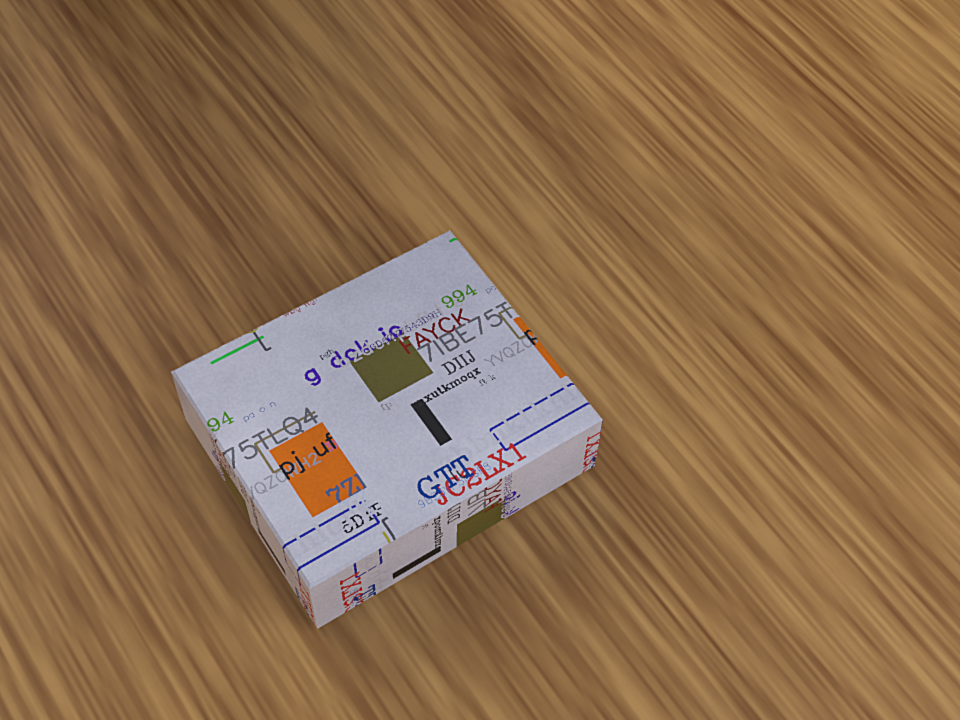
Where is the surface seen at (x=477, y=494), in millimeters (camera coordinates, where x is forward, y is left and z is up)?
(356, 1, -33)

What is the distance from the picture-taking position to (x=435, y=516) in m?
0.351

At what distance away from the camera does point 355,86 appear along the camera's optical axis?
0.461 metres

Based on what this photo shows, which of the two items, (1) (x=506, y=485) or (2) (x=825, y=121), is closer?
(1) (x=506, y=485)

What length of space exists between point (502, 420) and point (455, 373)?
18 mm

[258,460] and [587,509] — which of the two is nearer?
[258,460]

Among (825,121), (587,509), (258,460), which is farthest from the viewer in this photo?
(825,121)

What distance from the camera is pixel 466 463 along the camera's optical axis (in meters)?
0.358

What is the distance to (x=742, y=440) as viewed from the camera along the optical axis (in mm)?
393

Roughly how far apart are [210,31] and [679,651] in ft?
0.836

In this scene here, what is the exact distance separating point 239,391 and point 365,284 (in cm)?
4.6

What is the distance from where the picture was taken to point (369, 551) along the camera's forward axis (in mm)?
345

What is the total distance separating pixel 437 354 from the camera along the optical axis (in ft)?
1.232

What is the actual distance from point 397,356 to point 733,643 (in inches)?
4.43

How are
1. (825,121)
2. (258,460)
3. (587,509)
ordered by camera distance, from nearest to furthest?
(258,460)
(587,509)
(825,121)

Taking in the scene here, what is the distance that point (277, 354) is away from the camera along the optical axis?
0.375m

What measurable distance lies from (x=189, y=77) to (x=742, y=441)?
212 millimetres

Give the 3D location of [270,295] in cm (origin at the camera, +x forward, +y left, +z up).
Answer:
(41.7, 6.1, 1.9)

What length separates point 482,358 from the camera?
14.76 inches

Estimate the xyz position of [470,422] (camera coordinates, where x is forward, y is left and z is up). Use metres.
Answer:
(0.365, 0.002, -0.016)

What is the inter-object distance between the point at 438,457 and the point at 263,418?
0.046 m

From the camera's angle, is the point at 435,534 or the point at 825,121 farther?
the point at 825,121

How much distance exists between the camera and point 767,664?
35.8cm
